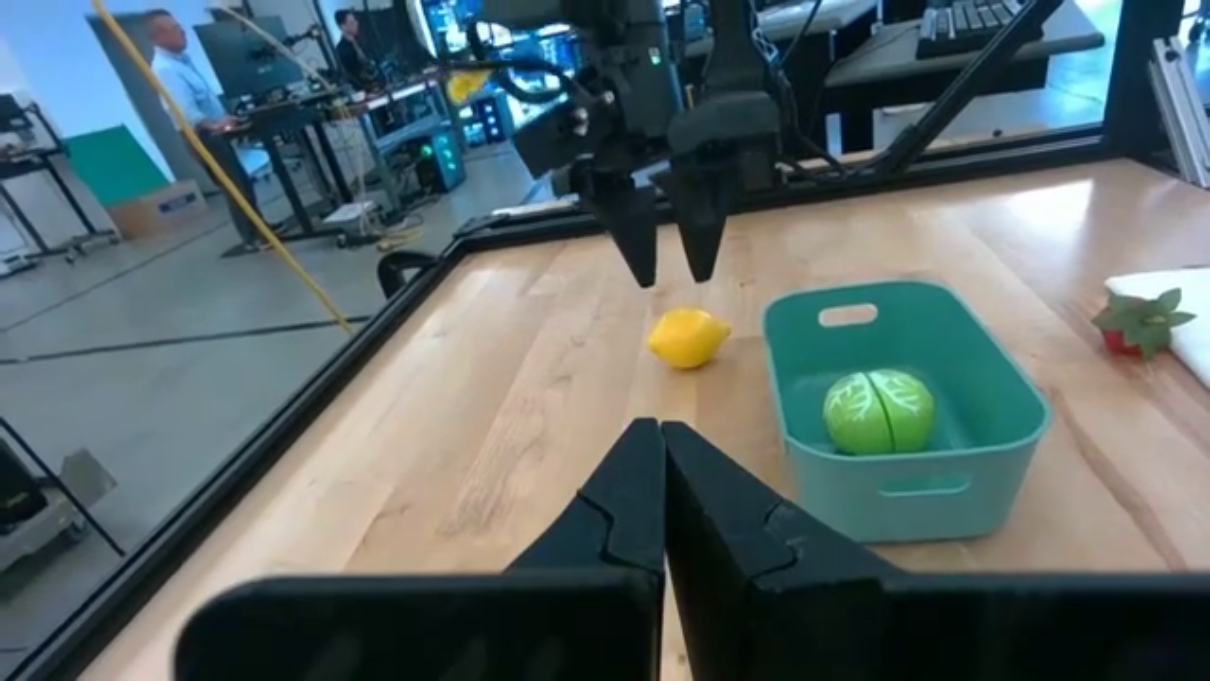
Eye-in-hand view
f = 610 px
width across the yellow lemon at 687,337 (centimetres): 4
